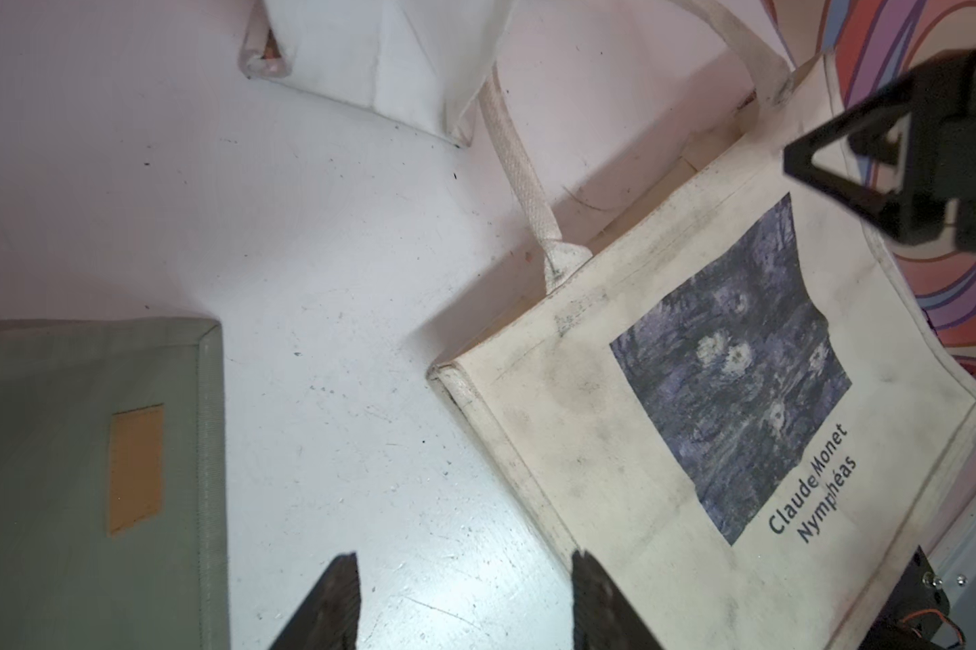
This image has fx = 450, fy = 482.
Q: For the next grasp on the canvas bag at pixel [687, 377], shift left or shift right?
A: Right
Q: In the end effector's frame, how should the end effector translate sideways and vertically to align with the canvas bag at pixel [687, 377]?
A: 15.4 centimeters right; 8.2 centimeters down
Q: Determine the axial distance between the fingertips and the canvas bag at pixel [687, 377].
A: 20.0 centimeters
